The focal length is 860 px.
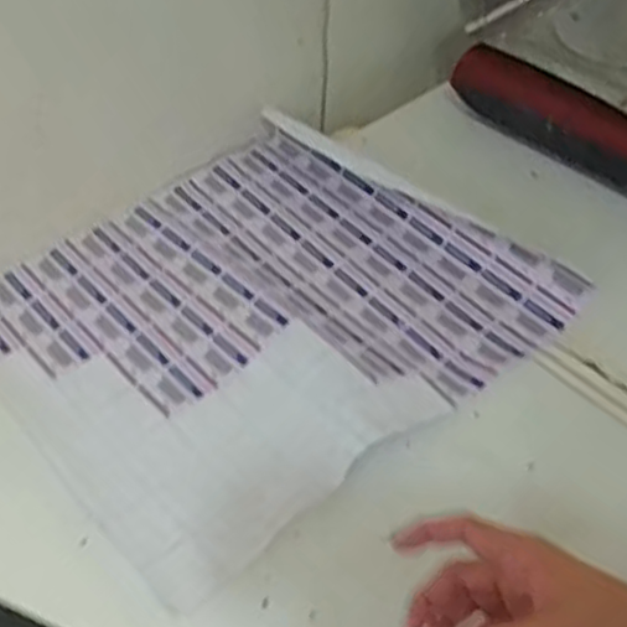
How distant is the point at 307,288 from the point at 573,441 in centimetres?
30.6

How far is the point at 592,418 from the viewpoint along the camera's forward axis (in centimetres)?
76.5

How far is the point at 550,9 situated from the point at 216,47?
366 mm

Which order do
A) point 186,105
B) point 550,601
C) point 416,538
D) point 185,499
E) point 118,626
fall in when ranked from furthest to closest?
1. point 186,105
2. point 185,499
3. point 118,626
4. point 416,538
5. point 550,601

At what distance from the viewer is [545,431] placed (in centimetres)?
75.6

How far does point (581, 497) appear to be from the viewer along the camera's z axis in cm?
72.9

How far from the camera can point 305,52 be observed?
1032mm

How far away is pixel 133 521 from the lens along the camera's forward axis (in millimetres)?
697

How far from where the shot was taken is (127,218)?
972mm

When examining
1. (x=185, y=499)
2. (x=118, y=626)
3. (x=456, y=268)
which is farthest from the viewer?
(x=456, y=268)

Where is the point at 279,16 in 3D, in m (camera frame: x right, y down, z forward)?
(-0.037, -0.322, 0.996)

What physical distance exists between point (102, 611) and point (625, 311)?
552 millimetres

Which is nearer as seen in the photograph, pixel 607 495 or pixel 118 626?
pixel 118 626

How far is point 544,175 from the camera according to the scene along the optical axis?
102.0 cm

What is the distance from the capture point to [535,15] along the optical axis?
98.1 centimetres

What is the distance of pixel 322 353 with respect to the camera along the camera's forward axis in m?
0.80

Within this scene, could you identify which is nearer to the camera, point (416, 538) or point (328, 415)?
point (416, 538)

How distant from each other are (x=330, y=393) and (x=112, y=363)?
0.708 feet

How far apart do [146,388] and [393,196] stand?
0.34 metres

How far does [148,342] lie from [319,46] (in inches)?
16.45

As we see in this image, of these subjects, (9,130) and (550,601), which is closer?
(550,601)

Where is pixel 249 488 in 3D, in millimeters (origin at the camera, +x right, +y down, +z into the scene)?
(-54, 149, 720)

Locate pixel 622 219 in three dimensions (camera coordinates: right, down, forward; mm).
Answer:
(346, -101, 986)
